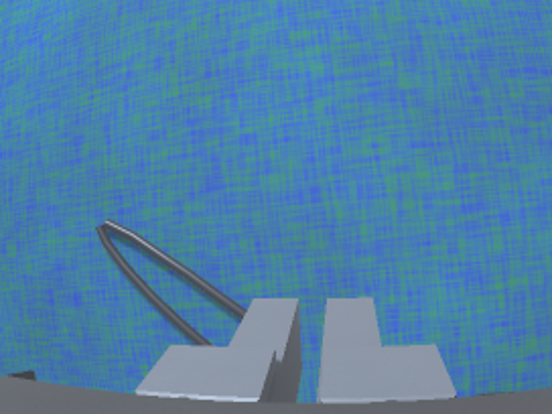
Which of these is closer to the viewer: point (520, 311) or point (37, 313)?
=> point (520, 311)
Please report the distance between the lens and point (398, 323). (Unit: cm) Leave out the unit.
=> 18.1
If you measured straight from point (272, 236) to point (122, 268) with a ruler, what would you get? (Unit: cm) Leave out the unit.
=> 7.2
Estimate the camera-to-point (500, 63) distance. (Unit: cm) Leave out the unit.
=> 17.6
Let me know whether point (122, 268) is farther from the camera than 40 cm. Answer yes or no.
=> No
